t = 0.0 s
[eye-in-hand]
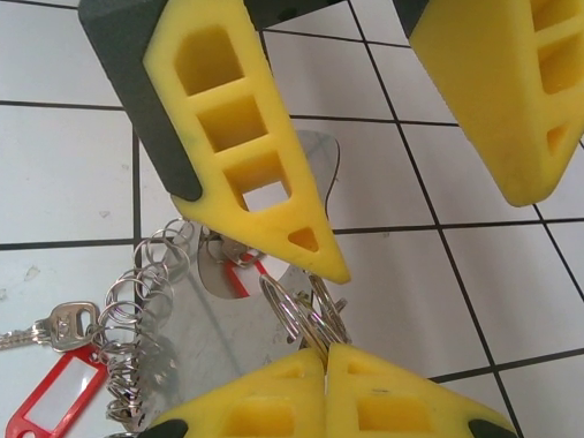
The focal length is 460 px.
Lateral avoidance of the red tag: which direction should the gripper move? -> Right
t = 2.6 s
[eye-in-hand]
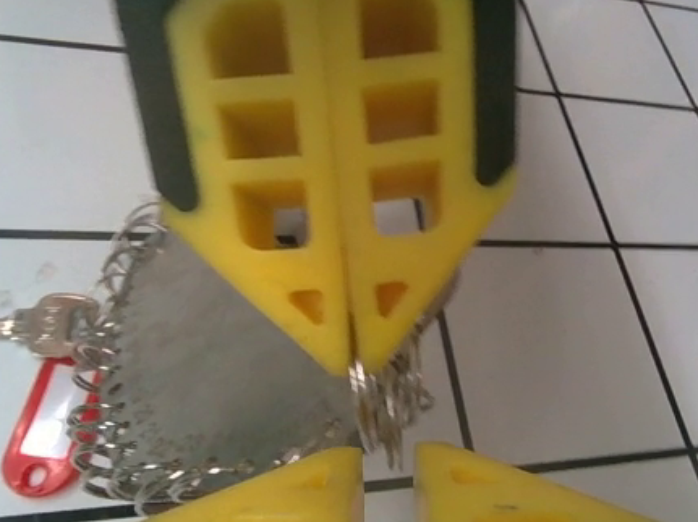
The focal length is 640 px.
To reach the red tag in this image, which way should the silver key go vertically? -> Down
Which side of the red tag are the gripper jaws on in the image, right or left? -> Right
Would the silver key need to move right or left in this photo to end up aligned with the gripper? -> Right
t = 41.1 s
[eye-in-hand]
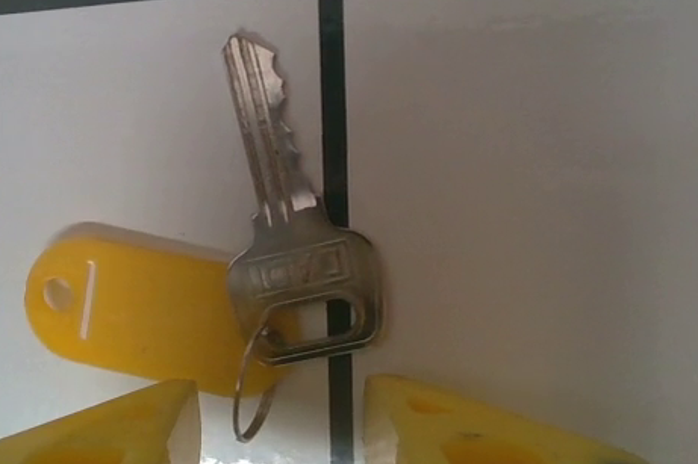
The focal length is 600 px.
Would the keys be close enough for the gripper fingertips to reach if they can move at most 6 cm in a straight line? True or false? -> True
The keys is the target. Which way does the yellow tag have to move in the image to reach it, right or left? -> Right
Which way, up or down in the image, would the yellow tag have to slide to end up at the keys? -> Up
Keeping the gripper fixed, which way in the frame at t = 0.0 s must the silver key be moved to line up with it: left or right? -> Right
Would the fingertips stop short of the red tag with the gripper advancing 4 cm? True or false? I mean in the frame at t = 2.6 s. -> True
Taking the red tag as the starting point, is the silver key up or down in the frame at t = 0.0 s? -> Up
